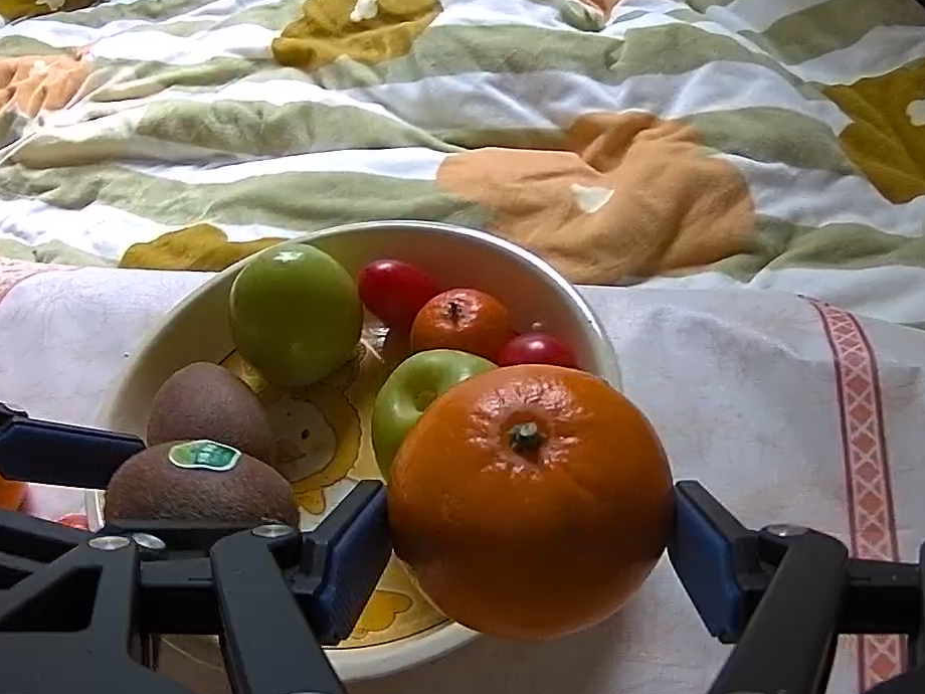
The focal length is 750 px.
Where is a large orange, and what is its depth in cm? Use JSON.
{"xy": [532, 491], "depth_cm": 11.8}
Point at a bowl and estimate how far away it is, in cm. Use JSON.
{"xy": [320, 422], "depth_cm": 28.8}
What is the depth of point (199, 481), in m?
0.180
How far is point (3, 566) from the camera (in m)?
0.105
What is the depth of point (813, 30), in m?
0.831
